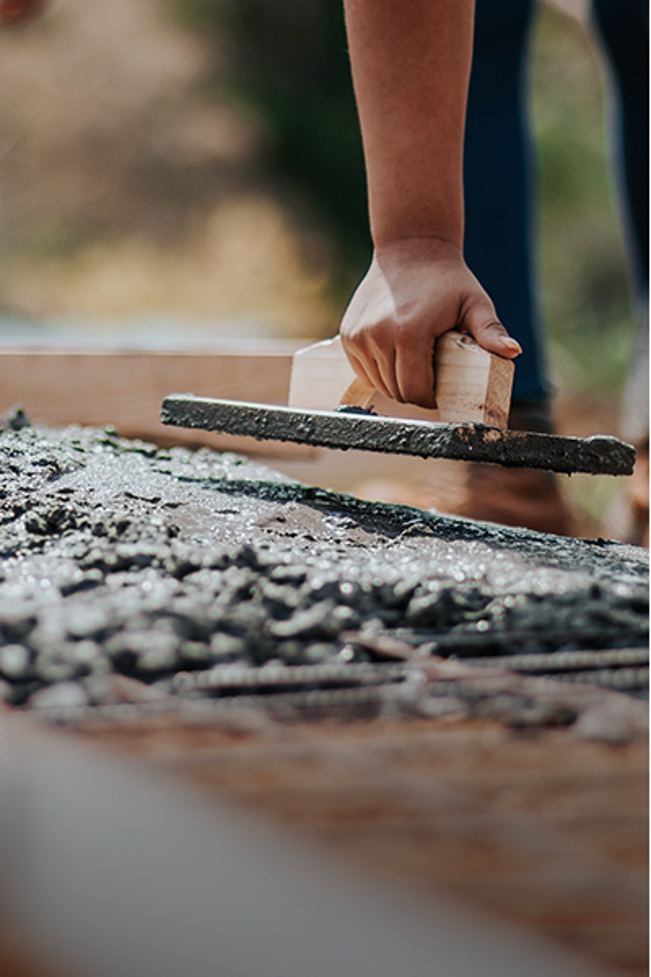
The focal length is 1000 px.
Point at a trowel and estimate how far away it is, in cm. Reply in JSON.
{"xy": [406, 425], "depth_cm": 62.3}
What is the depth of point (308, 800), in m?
0.350
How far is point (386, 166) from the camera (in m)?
0.724
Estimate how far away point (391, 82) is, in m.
0.715
